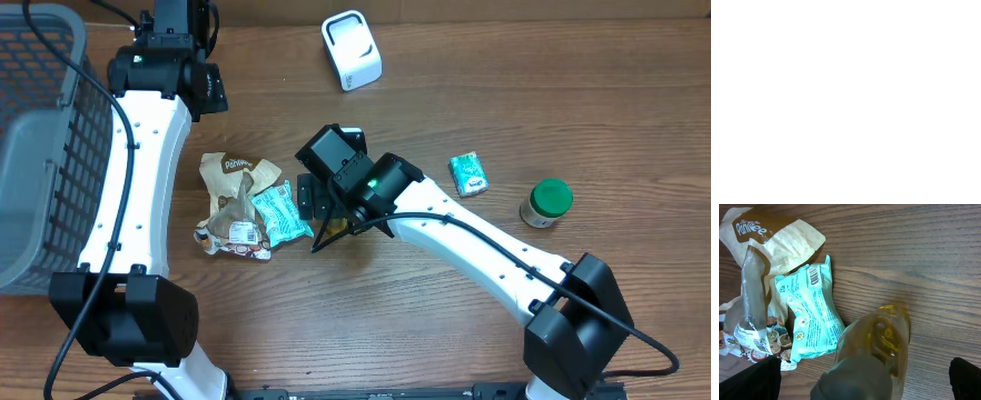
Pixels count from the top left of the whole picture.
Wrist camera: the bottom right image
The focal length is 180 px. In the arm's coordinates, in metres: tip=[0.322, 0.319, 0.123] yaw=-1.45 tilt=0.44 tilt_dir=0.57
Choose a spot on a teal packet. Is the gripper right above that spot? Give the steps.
Teal packet: pixel (808, 310)
Spot straight below the gripper: (891, 326)
Gap right in the image ≈ -0.103 m
Gap up in the image ≈ 0.018 m
Image right, in the arm's axes = (cos(yaw), sin(yaw)) = (cos(-1.45), sin(-1.45)) = (0.121, -0.993)
Image up, in the arm's axes = (-sin(yaw), cos(yaw)) = (0.993, 0.121)
Move = gap right × image right + gap up × image up = -0.103 × (0.121, -0.993) + 0.018 × (0.993, 0.121) = (0.005, 0.104) m
Target = tip + move = (0.322, 0.319) + (0.005, 0.104) = (0.327, 0.423) m
Distance to move = √(0.005² + 0.104²) = 0.104 m
Lined up (within 0.02 m)? 0.104 ≥ 0.02, so no
